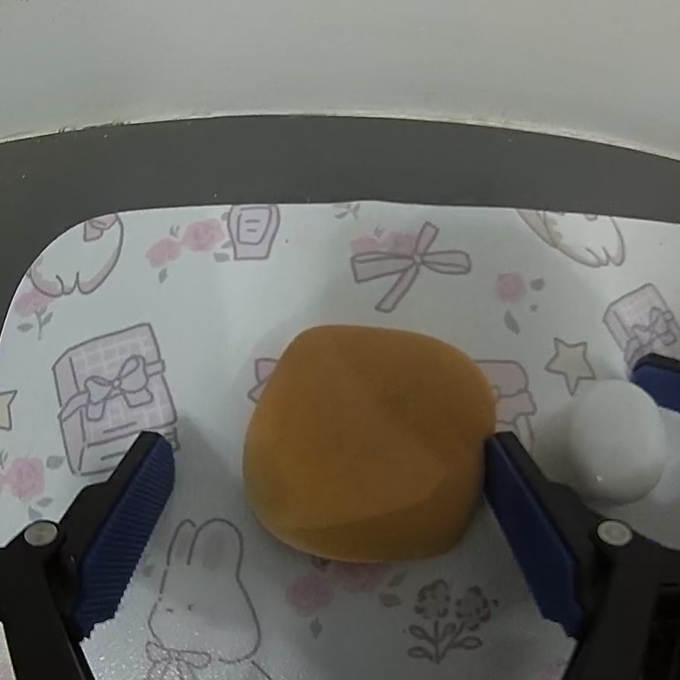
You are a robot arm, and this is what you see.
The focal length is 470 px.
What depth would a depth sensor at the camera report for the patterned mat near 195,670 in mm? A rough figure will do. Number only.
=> 91
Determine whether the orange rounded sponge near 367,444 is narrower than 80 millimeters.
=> yep
